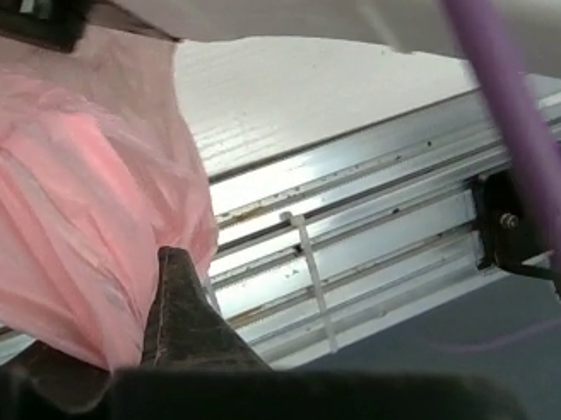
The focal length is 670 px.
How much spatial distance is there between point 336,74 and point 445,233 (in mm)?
139

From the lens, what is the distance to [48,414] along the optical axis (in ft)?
0.134

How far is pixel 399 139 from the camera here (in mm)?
450

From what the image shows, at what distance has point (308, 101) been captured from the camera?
415 millimetres

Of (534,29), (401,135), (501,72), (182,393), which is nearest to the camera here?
(182,393)

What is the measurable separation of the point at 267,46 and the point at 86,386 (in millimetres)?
344

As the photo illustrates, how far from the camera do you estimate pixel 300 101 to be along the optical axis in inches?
16.24

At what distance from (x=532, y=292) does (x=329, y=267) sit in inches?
6.62

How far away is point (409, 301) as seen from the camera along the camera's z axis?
47.6 centimetres

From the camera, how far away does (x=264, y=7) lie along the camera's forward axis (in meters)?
0.143

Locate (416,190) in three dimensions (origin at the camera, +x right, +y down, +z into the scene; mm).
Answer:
(88, -14, 464)

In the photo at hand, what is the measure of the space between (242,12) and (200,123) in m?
0.244

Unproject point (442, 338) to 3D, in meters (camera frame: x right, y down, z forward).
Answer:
(0.111, 0.090, 0.494)

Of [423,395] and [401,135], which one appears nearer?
[423,395]

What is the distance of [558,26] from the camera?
11.8 centimetres

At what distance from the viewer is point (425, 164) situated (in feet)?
1.519

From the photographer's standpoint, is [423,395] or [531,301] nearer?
[423,395]

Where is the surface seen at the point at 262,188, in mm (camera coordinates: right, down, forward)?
(-12, -13, 417)

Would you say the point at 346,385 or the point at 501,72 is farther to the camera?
the point at 501,72

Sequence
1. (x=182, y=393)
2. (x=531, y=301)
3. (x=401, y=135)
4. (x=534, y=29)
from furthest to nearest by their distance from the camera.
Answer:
(x=531, y=301)
(x=401, y=135)
(x=534, y=29)
(x=182, y=393)

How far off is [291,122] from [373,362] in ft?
0.586

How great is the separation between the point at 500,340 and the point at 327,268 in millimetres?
156

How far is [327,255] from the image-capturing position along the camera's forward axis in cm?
44.4
